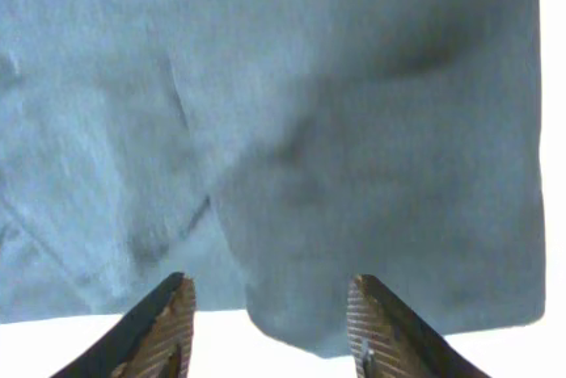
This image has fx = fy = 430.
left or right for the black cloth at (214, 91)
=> The black cloth at (214, 91)? left.
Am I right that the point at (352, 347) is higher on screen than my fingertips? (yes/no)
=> No.
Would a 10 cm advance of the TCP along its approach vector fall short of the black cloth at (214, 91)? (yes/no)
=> Yes
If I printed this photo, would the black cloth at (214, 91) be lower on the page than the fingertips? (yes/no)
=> No.
